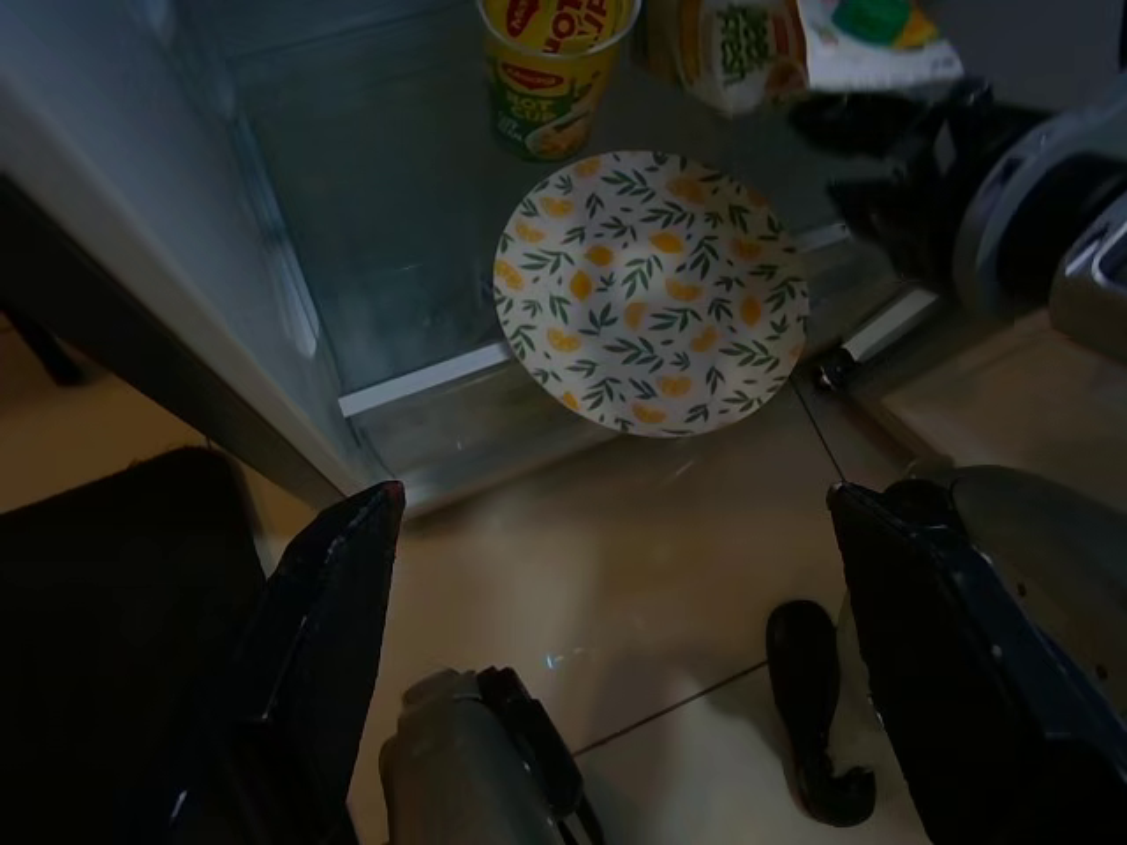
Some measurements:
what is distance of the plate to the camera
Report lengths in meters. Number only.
0.33
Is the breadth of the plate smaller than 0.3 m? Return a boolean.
True
